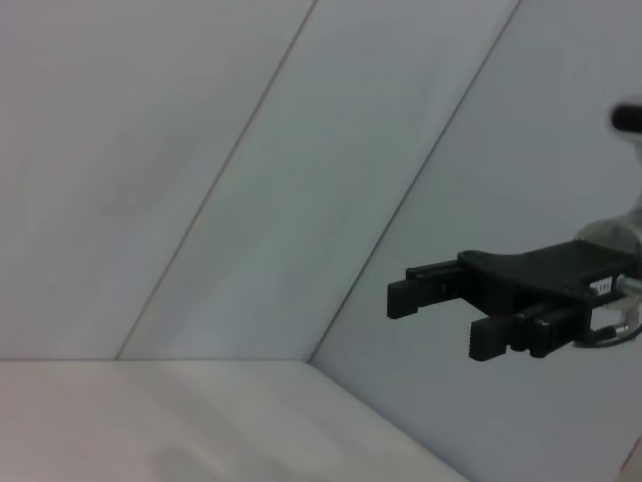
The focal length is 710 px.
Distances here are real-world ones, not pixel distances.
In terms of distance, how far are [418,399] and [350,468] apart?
0.226 metres

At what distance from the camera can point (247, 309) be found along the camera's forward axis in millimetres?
739

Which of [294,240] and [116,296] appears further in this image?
[294,240]

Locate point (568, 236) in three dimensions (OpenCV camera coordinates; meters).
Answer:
(0.293, -0.005, 0.843)

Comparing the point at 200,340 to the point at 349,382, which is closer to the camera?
the point at 200,340

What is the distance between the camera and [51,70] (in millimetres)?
420

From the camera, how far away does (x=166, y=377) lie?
63.4 cm

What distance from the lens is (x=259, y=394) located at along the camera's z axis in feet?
2.379

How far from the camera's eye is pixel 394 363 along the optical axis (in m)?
0.896

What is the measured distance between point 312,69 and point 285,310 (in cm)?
29.9

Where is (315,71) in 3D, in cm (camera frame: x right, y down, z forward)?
(-0.5, -14.9, 62.6)

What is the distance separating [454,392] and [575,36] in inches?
17.98

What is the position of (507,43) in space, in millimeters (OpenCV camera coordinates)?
(233, -247, 895)

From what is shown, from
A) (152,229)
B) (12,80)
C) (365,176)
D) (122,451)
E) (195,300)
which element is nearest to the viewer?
(12,80)

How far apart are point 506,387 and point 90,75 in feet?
2.003

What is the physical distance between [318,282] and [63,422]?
0.410 meters

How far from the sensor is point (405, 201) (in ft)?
3.024

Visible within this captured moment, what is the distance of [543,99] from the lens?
2.858 feet

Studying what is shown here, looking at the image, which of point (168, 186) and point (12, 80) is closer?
point (12, 80)

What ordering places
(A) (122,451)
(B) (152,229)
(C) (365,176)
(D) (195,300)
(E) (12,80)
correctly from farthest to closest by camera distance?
(C) (365,176) → (D) (195,300) → (B) (152,229) → (A) (122,451) → (E) (12,80)

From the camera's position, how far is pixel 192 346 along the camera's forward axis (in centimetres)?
69.0

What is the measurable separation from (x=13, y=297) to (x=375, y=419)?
50.1 centimetres

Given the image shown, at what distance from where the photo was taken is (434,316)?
888 mm
